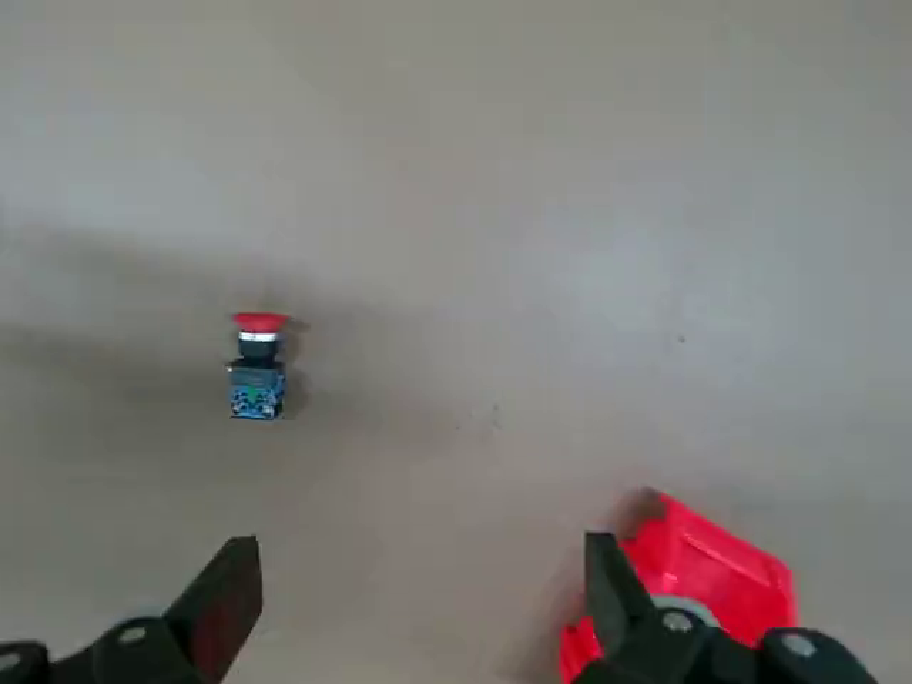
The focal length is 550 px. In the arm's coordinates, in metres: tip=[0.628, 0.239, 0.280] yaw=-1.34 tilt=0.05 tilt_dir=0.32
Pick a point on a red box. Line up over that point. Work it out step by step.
Red box: pixel (683, 583)
Spot straight below the gripper: (450, 392)
Error right in the picture ~ 0.172 m
Error up in the picture ~ -0.141 m
Picture right, in the arm's axes = (cos(yaw), sin(yaw)) = (cos(-1.34), sin(-1.34)) = (0.229, -0.973)
Picture up, in the arm's axes = (-sin(yaw), cos(yaw)) = (0.973, 0.229)
Move = error right * picture right + error up * picture up = 0.172 * (0.229, -0.973) + (-0.141) * (0.973, 0.229) = (-0.098, -0.200) m
Target = tip + move = (0.628, 0.239) + (-0.098, -0.200) = (0.530, 0.039) m
Distance to move = sqrt((-0.098)**2 + (-0.200)**2) = 0.223 m
Lined up to begin with (within 0.02 m)? 0.223 >= 0.02, so no
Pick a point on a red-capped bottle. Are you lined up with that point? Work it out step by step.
Red-capped bottle: pixel (257, 368)
Spot straight below the gripper: (450, 392)
Error right in the picture ~ -0.141 m
Error up in the picture ~ 0.024 m
Picture right, in the arm's axes = (cos(yaw), sin(yaw)) = (cos(-1.34), sin(-1.34)) = (0.229, -0.973)
Picture up, in the arm's axes = (-sin(yaw), cos(yaw)) = (0.973, 0.229)
Move = error right * picture right + error up * picture up = -0.141 * (0.229, -0.973) + 0.024 * (0.973, 0.229) = (-0.009, 0.143) m
Target = tip + move = (0.628, 0.239) + (-0.009, 0.143) = (0.619, 0.382) m
Distance to move = sqrt((-0.009)**2 + 0.143**2) = 0.143 m
Lined up (within 0.02 m)? 0.143 >= 0.02, so no
